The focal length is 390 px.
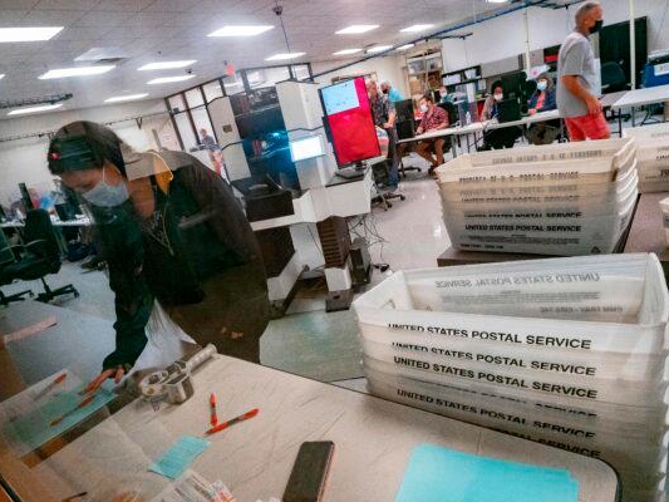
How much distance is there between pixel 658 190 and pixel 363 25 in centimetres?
885

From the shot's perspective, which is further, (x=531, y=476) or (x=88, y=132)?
(x=88, y=132)

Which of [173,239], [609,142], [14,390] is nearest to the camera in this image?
[14,390]

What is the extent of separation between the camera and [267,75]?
11.6m

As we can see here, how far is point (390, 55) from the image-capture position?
15.6m

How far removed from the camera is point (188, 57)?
698cm

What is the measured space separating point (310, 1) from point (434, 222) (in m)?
3.95

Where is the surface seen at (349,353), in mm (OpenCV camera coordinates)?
(89, 600, 2286)

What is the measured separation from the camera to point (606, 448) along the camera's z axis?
547mm

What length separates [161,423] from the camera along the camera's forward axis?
0.80m

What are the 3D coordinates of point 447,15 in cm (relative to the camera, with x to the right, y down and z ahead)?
(292, -608, 1005)

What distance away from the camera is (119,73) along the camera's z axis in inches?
41.6

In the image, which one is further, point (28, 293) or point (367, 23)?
point (367, 23)

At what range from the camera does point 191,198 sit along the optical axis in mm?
1348

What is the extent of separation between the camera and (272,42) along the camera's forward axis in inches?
313

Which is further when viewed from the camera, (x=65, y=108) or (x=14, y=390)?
(x=65, y=108)

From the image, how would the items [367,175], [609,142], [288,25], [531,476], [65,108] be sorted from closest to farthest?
1. [531,476]
2. [65,108]
3. [609,142]
4. [367,175]
5. [288,25]

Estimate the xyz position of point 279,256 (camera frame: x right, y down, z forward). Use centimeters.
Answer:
(-44, 5, 313)

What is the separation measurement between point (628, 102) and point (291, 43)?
6.90 meters

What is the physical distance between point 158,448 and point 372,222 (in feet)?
13.7

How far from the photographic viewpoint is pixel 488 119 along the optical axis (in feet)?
19.0

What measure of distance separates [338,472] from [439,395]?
0.21 meters

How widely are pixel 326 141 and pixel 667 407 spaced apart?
112 inches
